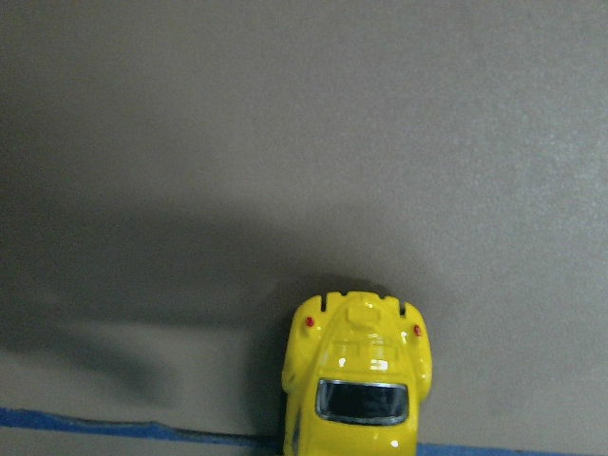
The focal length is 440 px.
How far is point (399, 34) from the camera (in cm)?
11.8
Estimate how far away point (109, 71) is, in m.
0.123
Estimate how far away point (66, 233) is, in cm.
14.2
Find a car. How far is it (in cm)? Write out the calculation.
Pixel: (357, 372)
Opposite edges: (281, 373), (431, 373)
Apparent size = 431 - 281 = 150 px
Real size ≈ 4.5 cm
Depth = focal length × real size / apparent size = 440 × 4.5 / 150 = 13.2 cm
